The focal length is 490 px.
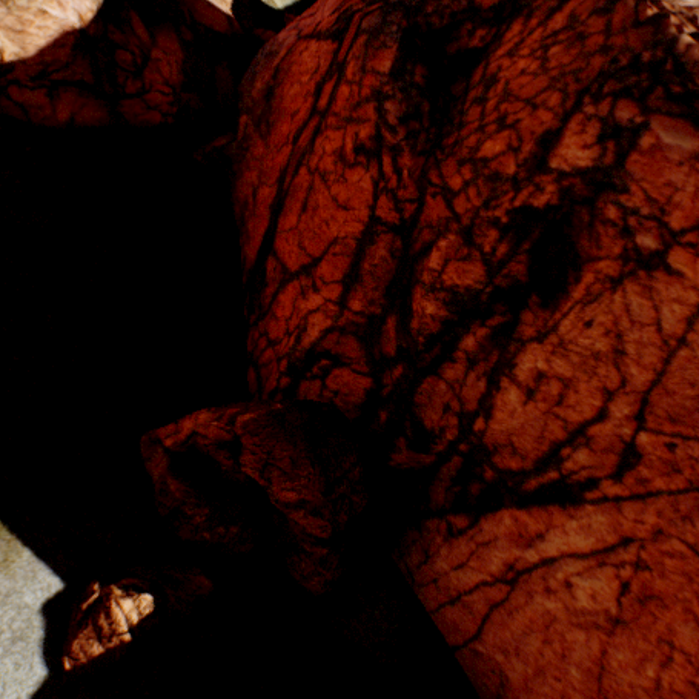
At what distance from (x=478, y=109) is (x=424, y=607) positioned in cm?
1071

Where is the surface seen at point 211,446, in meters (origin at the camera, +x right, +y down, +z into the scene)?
(-2.69, 1.85, 10.21)

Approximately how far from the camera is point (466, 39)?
32.0 ft

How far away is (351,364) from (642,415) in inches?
227

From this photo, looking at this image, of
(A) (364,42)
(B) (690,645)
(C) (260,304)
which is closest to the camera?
(B) (690,645)

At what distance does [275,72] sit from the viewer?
1403 centimetres

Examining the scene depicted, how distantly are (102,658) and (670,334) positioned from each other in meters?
10.7

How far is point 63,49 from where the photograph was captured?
1375 cm

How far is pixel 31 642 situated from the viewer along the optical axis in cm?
871

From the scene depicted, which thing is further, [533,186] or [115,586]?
[115,586]

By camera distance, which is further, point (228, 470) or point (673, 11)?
point (228, 470)

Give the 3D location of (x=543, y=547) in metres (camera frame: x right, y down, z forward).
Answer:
(3.86, 3.87, 9.97)

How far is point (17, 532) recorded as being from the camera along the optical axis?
932 centimetres

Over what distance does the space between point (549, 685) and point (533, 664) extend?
41 cm

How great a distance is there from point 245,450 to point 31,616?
404 centimetres

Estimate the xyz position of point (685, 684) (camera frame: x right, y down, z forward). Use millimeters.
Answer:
(5724, 5619, 8608)

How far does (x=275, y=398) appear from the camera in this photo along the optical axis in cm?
1163

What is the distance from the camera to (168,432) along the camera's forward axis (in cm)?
1060

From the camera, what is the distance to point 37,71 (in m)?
13.7

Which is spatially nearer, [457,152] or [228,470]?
[457,152]

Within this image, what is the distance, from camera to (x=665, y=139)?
7262 millimetres

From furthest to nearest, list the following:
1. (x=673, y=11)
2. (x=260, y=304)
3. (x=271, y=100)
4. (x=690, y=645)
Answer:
(x=271, y=100)
(x=260, y=304)
(x=690, y=645)
(x=673, y=11)

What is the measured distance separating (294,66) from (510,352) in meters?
10.0
